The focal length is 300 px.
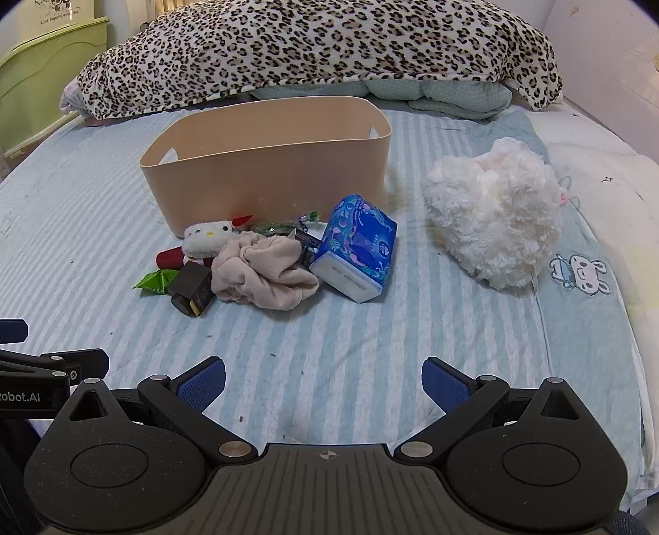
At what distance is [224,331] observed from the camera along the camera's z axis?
274mm

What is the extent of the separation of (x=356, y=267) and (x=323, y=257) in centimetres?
3.0

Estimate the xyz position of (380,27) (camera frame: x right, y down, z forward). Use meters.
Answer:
(0.117, -0.582, 0.494)

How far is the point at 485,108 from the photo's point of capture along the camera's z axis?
0.62m

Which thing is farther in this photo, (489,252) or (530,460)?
(489,252)

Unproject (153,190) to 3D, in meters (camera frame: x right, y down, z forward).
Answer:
(-0.200, -0.113, 0.301)

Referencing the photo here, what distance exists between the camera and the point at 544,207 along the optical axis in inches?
8.68

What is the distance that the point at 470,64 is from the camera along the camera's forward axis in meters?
0.50

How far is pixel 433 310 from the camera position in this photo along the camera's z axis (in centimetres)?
28.8

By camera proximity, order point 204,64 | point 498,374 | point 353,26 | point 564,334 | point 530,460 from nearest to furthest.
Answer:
1. point 530,460
2. point 498,374
3. point 564,334
4. point 353,26
5. point 204,64

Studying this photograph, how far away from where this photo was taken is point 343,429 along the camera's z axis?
22.2 cm

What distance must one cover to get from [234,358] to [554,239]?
323 mm

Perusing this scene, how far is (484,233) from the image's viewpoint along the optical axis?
27.4 cm

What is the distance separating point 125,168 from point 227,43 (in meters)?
0.40

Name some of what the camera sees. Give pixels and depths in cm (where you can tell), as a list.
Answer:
- beige plastic bin (268,173): 29.3 cm
- leopard-print blanket (317,49): 54.9 cm
- green packet (154,281): 28.9 cm
- green cabinet (45,78)
- blue tissue pack (358,251): 28.2 cm
- Hello Kitty plush (205,238): 29.5 cm

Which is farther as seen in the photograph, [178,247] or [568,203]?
[568,203]

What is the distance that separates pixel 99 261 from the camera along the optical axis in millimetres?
334

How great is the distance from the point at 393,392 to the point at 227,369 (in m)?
0.14
